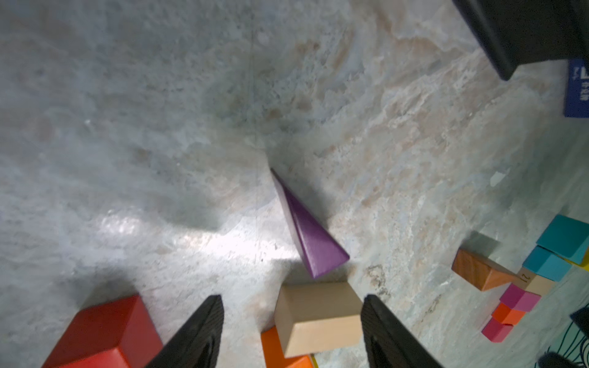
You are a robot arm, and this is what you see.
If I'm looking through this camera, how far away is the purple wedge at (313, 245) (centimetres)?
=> Maybe 10.7 centimetres.
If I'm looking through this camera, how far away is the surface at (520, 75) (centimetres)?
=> Maybe 15.0 centimetres.
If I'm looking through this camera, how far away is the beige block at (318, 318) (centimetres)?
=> Maybe 13.0 centimetres.
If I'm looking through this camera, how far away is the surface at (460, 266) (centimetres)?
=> Maybe 20.4 centimetres.
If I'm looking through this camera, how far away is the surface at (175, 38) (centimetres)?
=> Maybe 8.4 centimetres.
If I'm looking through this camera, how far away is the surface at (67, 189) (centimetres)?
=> Maybe 9.1 centimetres.
